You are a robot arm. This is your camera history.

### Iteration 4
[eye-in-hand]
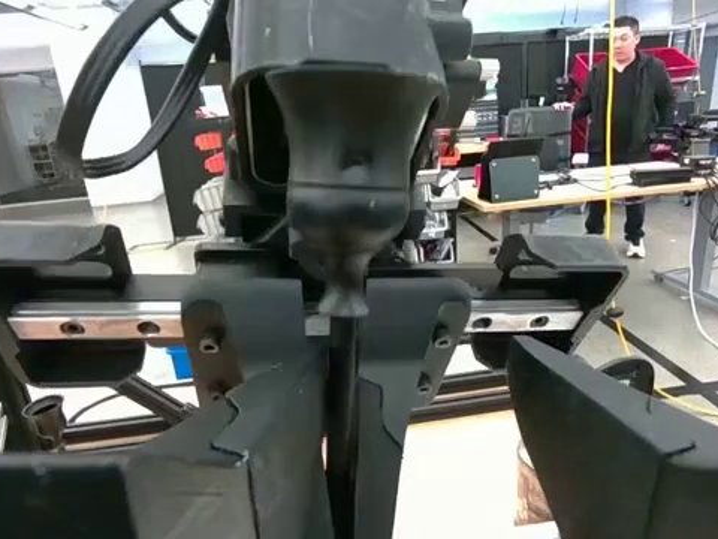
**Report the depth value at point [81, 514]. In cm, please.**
3.7


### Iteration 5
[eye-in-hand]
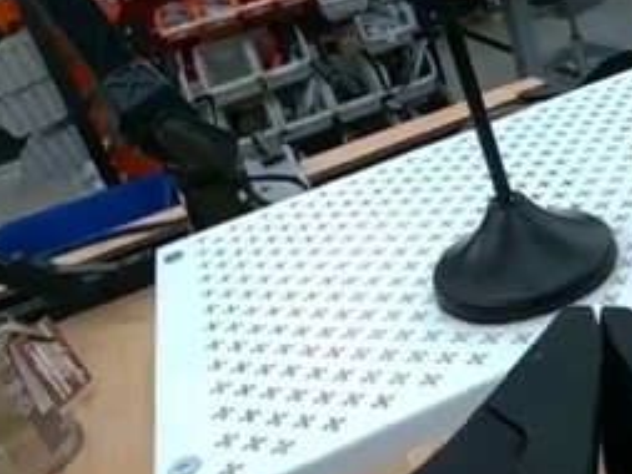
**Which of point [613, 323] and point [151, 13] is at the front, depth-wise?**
point [613, 323]

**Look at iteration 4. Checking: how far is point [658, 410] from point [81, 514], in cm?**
7.2

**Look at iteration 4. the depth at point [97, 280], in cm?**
14.2

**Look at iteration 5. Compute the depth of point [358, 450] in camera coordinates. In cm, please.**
24.4

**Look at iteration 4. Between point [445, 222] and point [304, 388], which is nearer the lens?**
point [304, 388]

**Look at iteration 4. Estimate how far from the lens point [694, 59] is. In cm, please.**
453.7

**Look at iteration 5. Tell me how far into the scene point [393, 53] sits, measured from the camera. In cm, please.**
241.4

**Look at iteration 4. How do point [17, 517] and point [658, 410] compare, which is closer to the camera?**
point [17, 517]

